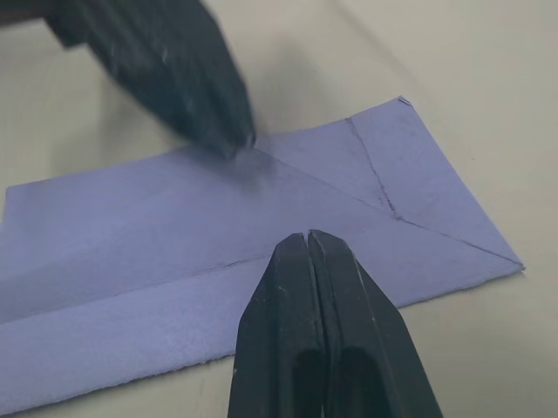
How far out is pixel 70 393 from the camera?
81 mm

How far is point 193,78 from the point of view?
95mm

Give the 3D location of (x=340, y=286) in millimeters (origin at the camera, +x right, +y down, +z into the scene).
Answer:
(12, 16, 68)

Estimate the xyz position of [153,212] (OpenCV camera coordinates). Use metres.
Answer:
(-0.042, 0.002, 0.113)

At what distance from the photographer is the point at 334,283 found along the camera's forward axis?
0.224 ft

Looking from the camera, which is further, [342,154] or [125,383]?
[342,154]

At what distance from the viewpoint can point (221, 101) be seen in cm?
9.7

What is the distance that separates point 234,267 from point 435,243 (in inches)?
2.33

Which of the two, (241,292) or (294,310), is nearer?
(294,310)

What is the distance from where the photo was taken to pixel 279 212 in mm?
110

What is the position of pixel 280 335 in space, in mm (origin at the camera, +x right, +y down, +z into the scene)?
(0, 22, 58)

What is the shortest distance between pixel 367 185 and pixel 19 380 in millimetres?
111

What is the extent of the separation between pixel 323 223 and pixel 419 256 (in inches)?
1.15

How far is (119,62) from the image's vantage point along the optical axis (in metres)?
0.094

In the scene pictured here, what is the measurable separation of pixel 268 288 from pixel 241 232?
40 mm

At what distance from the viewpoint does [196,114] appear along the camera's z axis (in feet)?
0.319

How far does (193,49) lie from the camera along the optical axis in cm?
9.6

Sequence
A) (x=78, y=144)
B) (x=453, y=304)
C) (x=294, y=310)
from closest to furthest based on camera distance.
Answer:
(x=294, y=310)
(x=453, y=304)
(x=78, y=144)

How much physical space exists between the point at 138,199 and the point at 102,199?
0.043 ft

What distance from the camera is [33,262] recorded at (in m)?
0.105

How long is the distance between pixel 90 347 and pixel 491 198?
0.123 metres

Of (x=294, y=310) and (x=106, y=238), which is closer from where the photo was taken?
(x=294, y=310)

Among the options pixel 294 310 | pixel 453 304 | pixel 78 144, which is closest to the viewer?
pixel 294 310
